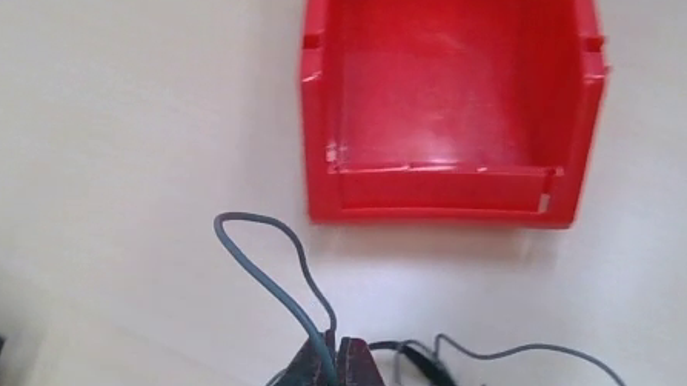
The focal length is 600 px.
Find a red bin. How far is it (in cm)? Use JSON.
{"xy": [452, 65], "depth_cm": 32.4}
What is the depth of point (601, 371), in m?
0.277
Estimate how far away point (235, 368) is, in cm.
27.7
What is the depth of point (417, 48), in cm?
32.8
